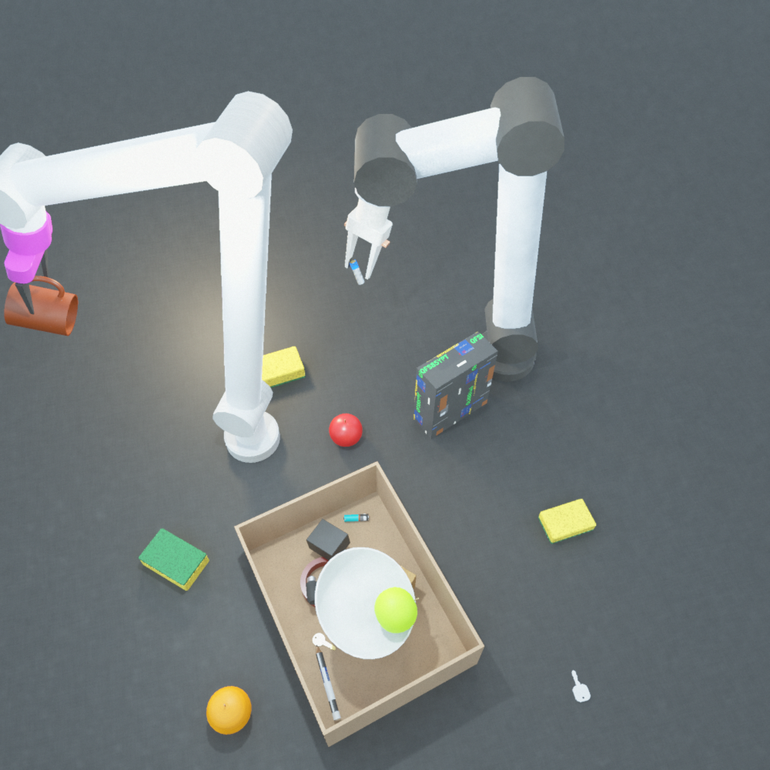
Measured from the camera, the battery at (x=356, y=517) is 4.8ft away.
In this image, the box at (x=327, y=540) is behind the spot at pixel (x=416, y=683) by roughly 0.6ft.
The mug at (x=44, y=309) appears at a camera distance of 4.5ft.
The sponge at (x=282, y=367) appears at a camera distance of 5.5ft.
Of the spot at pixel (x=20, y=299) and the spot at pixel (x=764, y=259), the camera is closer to the spot at pixel (x=20, y=299).
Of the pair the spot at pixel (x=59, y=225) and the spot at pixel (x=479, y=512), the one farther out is the spot at pixel (x=59, y=225).
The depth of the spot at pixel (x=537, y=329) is 5.8ft.
